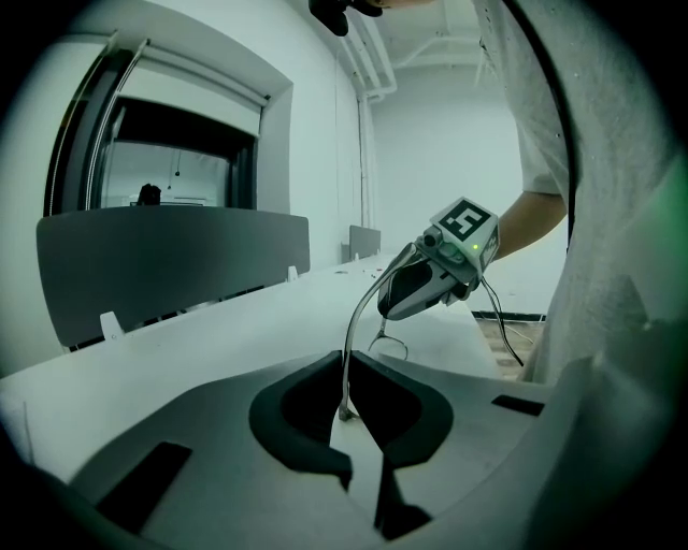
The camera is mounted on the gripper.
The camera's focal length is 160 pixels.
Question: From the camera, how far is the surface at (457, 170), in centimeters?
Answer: approximately 140.4 centimetres

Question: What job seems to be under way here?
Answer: Handling a thin, curved object

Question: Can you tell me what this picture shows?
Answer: A fisheye view past dark gripper jaws shows a person's arm with a device bearing a black-and-white square marker, near a thin curved object over a white table with a grey panel behind it.

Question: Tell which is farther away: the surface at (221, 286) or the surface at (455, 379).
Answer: the surface at (221, 286)

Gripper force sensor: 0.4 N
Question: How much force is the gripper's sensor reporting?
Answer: 0.4 N

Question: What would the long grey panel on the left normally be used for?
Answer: Dividing workspaces for privacy

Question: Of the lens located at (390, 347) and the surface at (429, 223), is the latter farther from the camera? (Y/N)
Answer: Y

